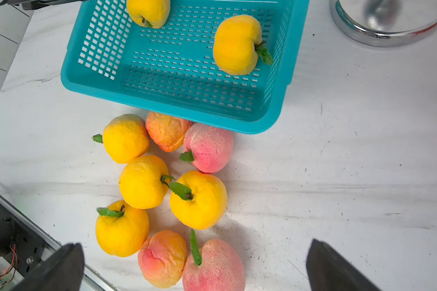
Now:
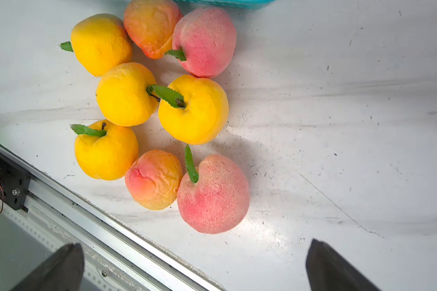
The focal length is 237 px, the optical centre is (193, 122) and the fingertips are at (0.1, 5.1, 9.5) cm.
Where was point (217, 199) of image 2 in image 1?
[218, 283]
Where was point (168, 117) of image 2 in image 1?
[178, 204]
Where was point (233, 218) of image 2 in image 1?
out of view
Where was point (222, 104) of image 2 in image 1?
[222, 198]
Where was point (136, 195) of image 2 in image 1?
[147, 274]
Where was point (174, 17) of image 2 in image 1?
[186, 124]
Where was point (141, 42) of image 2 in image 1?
[159, 141]
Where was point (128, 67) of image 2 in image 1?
[147, 161]
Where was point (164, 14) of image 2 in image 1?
[178, 122]
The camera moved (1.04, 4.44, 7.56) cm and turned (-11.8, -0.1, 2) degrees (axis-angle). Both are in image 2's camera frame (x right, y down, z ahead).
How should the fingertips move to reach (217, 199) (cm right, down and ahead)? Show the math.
Match in image 1: (218, 283)
Lens distortion: small, but non-square pixels can throw off triangulation
Depth ≈ 23.1 cm
Right of the camera ≈ 2.4 cm
Down from the camera ≈ 7.0 cm
From the fingertips = (right, down, depth) − fingertips = (2.4, 7.0, 23.1) − (0.1, 5.1, 9.5) = (2.3, 1.9, 13.6) cm
Between the fingers? no
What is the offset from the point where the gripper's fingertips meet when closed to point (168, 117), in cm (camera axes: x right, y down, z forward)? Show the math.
Match in image 1: (178, 204)
Lens distortion: small, but non-square pixels can throw off triangulation
Depth ≈ 26.4 cm
Right of the camera = (x − centre x) × depth / focal length = (168 − 193) × 26.4 / 237 = -2.8 cm
Down from the camera = (y − centre y) × depth / focal length = (117 − 122) × 26.4 / 237 = -0.6 cm
From the fingertips = (right, down, depth) − fingertips = (-2.8, -0.6, 26.4) − (0.1, 5.1, 9.5) = (-2.9, -5.7, 16.9) cm
Between the fingers? no
